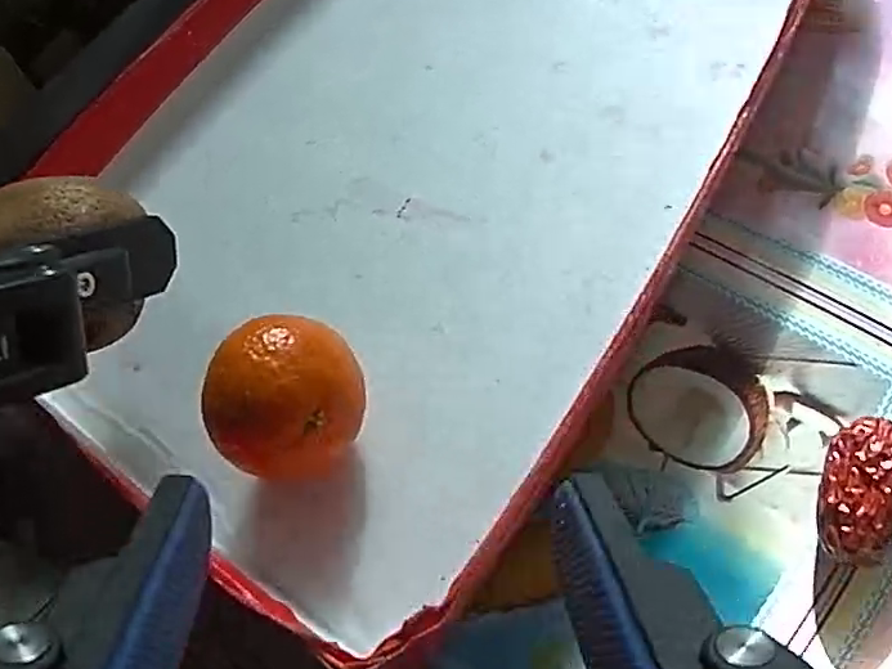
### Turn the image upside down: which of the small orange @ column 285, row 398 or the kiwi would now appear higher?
The small orange

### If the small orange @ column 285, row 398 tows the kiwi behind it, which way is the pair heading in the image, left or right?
Right

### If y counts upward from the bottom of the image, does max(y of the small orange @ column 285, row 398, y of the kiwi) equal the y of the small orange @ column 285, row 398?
No

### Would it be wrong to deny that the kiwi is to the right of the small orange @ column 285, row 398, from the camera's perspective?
No

